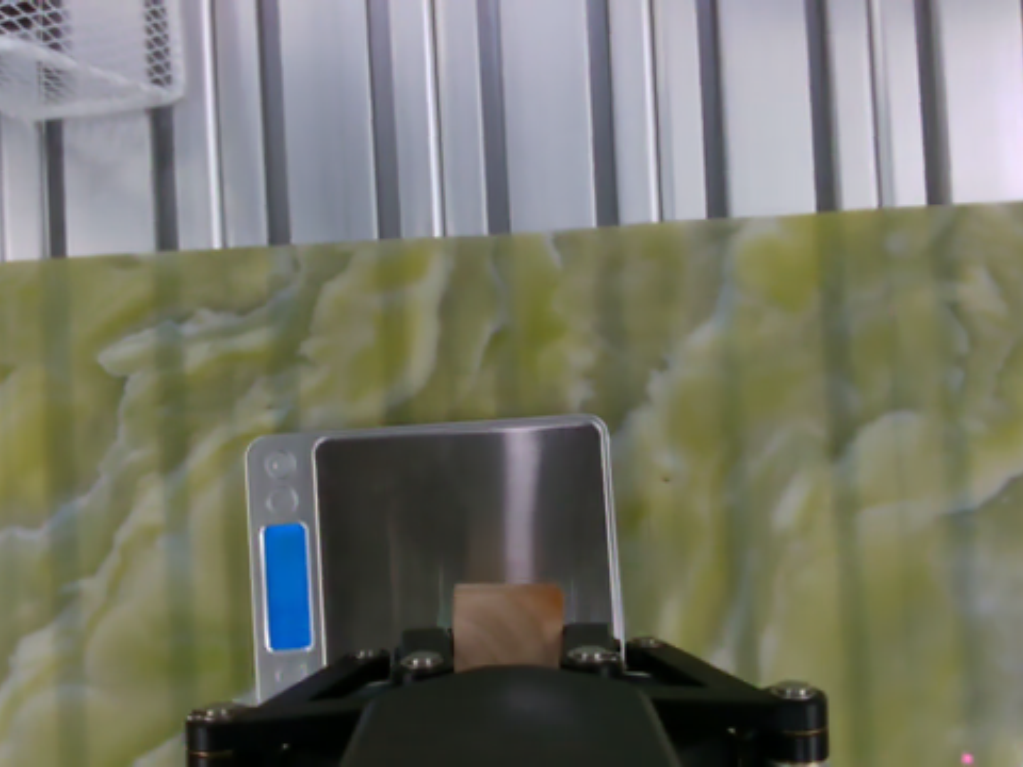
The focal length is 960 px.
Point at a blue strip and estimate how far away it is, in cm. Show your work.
Location: (284, 535)
Edges: (284, 524), (289, 648)
Span in the image = √((289 − 284)² + (648 − 524)²) = 124 px
Real span ≈ 4.2 cm
Depth = focal length × real span ÷ span in the image = 960 × 4.2 ÷ 124 = 32.5 cm
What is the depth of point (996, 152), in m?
0.354
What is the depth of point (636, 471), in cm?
34.8
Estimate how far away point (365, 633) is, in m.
0.330
